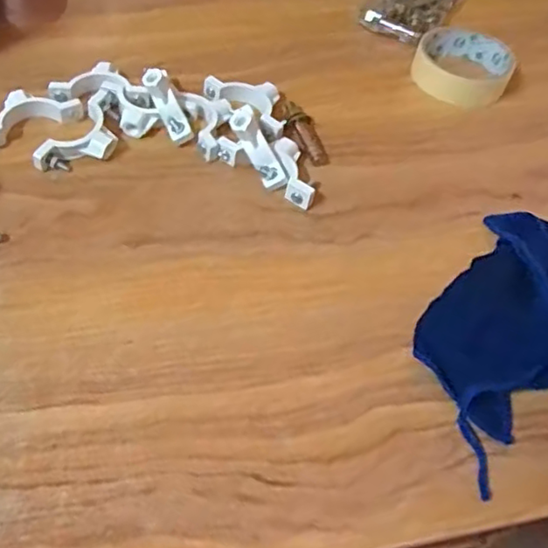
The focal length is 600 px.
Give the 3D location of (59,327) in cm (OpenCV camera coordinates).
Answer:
(-14.0, 3.3, 38.4)

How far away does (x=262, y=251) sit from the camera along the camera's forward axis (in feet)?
1.455

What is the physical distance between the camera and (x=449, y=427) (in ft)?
1.264

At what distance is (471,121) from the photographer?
21.87 inches

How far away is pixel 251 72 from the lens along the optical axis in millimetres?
566

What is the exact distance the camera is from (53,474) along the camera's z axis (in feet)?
1.109

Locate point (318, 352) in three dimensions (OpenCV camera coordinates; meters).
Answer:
(0.026, 0.046, 0.403)

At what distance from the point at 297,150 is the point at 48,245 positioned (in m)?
0.209

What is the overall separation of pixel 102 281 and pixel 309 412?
15.7 cm

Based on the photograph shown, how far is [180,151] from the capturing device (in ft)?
1.575

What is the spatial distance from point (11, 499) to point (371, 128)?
0.397 metres

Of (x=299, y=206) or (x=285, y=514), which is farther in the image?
(x=299, y=206)

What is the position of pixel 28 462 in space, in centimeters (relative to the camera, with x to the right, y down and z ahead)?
(-13.7, 10.2, 33.8)

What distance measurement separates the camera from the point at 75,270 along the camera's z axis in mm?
408

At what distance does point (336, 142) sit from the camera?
0.520m

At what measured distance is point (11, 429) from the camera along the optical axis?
345mm

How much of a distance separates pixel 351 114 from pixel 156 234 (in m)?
0.223

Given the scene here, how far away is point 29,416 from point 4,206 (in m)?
0.164

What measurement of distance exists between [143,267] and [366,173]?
202mm

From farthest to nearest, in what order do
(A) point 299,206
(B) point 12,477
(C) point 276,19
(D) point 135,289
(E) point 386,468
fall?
1. (C) point 276,19
2. (A) point 299,206
3. (D) point 135,289
4. (E) point 386,468
5. (B) point 12,477

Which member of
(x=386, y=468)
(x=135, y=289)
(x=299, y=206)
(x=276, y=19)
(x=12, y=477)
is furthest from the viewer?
(x=276, y=19)

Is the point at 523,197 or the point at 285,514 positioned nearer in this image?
the point at 285,514

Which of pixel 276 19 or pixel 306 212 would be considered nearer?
pixel 306 212
